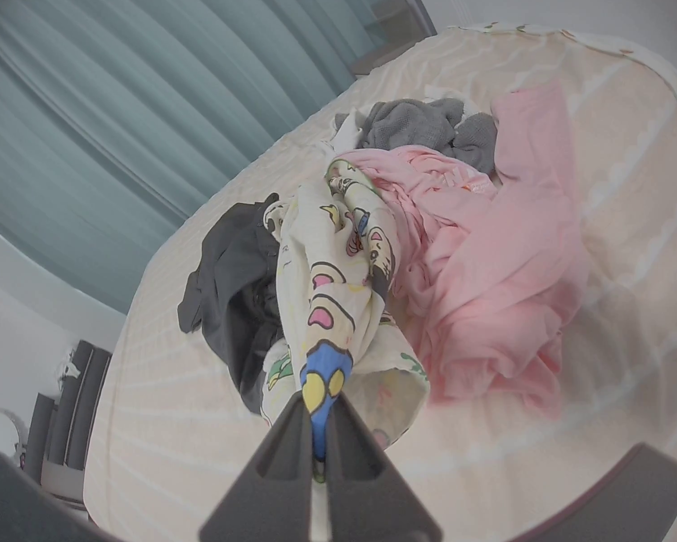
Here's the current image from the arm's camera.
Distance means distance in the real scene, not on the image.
Work out how far point (471, 238) is from point (124, 311).
Answer: 2.984 m
Need depth of point (235, 160) from the camera.
Answer: 1.180 m
Give me the depth of point (225, 74).
Answer: 0.847 m
please estimate depth for point (198, 103)
Answer: 0.906 m
